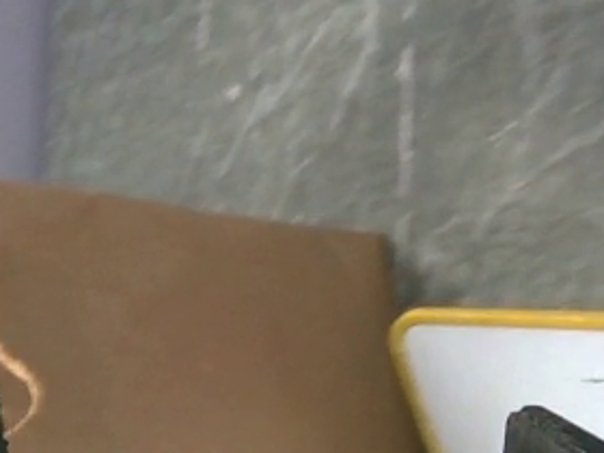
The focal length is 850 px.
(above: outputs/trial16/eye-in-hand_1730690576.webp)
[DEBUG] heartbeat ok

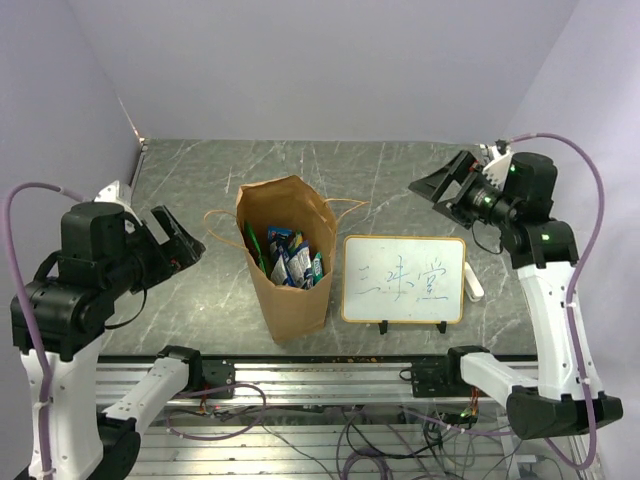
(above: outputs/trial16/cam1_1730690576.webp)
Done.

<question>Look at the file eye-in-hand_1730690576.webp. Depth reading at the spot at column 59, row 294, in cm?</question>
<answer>34.4</answer>
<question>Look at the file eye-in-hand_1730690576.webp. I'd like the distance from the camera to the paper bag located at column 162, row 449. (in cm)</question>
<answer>34.7</answer>
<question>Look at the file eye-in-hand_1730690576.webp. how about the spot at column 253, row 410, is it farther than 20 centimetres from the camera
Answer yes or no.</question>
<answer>yes</answer>
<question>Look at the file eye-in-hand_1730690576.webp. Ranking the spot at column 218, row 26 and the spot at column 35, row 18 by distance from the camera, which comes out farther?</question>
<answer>spot at column 35, row 18</answer>
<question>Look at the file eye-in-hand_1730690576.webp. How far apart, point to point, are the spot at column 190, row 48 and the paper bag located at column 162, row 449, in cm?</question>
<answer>48.3</answer>
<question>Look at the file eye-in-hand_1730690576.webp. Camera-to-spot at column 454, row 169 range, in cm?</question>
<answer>54.2</answer>
